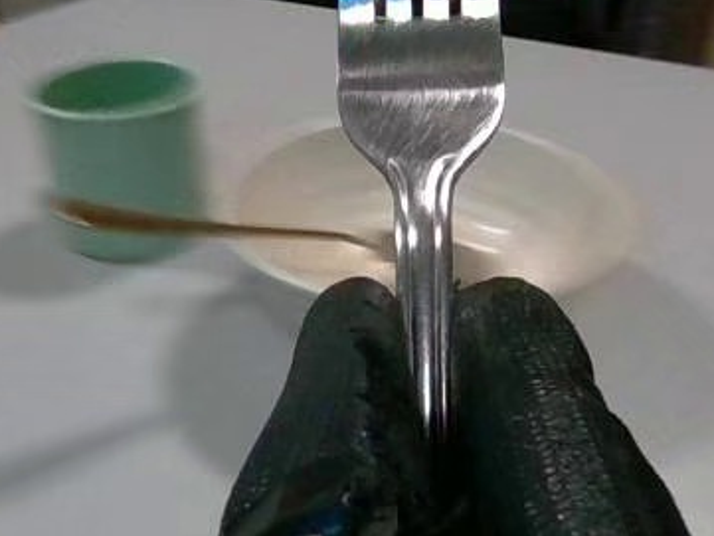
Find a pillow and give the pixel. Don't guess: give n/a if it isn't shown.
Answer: n/a
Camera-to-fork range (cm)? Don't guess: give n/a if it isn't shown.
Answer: 11.8
